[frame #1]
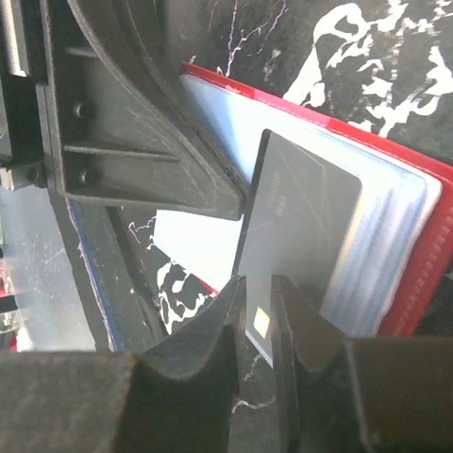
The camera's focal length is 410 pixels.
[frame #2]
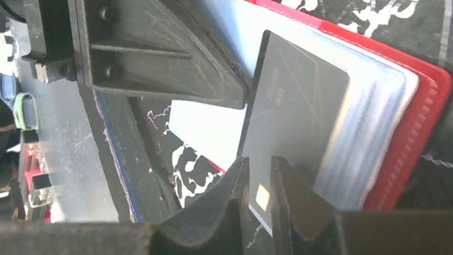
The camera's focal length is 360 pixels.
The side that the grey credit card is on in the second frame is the right.
